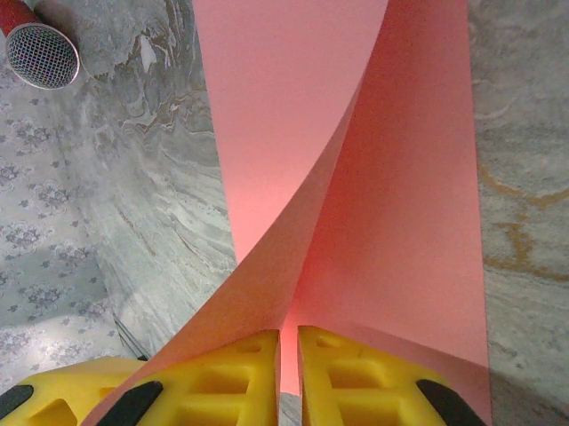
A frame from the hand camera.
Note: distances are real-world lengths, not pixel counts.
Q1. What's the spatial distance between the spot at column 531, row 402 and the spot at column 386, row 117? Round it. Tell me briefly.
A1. About 7 centimeters apart.

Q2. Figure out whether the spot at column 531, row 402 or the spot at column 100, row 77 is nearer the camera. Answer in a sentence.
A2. That's the spot at column 531, row 402.

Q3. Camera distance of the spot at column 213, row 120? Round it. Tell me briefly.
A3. Close to 15 centimeters.

